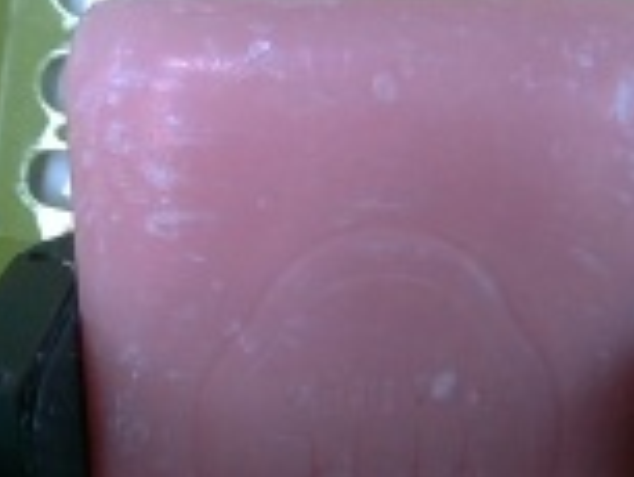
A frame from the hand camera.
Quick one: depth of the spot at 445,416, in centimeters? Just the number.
7.2
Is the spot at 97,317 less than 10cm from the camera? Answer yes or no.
Yes
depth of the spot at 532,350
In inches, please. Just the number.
2.8
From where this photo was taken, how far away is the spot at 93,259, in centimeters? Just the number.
7.0
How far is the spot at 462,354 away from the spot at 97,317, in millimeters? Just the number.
29
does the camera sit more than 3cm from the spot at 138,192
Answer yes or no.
Yes
